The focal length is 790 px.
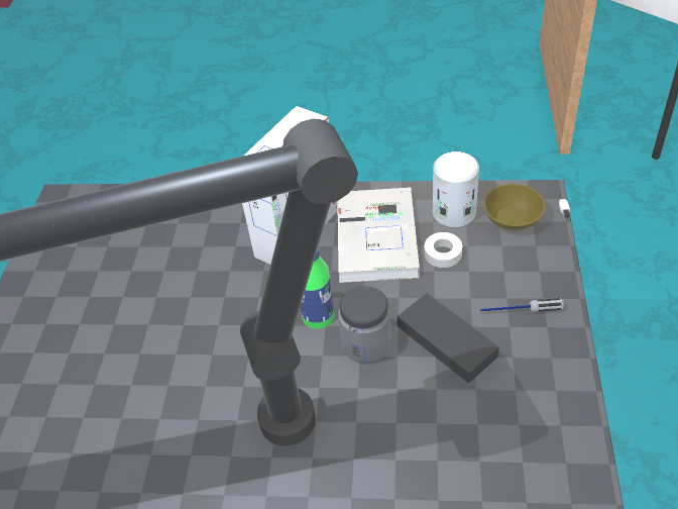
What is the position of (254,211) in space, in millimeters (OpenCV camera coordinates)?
(-130, -66, 1228)

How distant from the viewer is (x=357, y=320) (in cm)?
109.7

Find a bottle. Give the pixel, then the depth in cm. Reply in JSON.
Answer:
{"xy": [318, 296], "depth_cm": 115.8}

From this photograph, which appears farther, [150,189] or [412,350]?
[412,350]

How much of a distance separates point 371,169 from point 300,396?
1801 mm

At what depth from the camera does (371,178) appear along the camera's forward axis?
2.782m

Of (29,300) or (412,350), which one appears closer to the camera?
(412,350)

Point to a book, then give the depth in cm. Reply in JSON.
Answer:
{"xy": [376, 235], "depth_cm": 130.2}

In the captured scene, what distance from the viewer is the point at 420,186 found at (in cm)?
141.2

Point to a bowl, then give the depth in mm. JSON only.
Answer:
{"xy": [514, 206], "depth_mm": 1354}

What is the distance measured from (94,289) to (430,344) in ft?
1.835

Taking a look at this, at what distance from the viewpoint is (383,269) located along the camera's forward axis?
4.104ft

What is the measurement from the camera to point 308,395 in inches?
43.13

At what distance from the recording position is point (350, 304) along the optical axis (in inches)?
43.99

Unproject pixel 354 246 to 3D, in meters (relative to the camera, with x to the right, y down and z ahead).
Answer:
(0.026, -0.012, 1.288)

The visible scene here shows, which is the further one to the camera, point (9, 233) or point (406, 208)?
point (406, 208)

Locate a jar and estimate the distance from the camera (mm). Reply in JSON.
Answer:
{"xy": [365, 323], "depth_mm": 1095}

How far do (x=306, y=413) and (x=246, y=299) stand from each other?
0.853 feet

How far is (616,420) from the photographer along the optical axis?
6.785 feet

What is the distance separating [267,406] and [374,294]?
8.58 inches

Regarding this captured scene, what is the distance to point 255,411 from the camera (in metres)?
1.122
